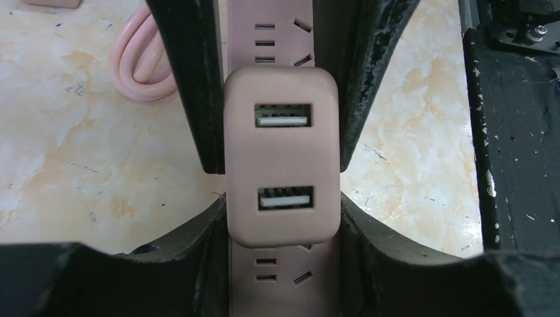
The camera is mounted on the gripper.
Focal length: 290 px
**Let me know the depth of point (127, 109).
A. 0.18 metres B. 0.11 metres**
A. 0.18 metres

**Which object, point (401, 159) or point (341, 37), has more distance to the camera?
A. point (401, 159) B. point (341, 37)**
A. point (401, 159)

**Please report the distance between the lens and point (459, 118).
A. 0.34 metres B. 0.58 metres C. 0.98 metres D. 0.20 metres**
D. 0.20 metres

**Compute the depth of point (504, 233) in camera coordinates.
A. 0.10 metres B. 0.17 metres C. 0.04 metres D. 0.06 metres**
B. 0.17 metres

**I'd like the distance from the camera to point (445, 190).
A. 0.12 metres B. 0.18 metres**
B. 0.18 metres

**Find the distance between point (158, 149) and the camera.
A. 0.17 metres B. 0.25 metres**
A. 0.17 metres

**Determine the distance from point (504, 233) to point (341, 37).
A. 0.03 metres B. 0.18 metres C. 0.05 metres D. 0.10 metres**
B. 0.18 metres

